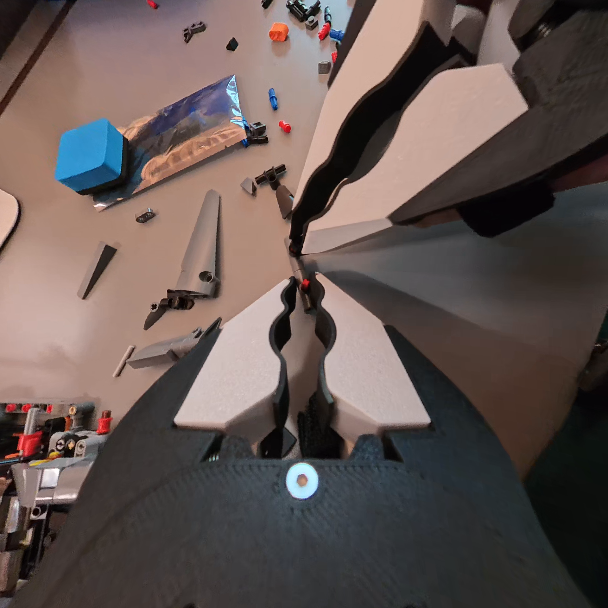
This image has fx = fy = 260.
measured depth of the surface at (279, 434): 143 millimetres
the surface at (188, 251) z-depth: 178 millimetres
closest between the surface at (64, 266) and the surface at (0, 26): The surface at (64, 266)
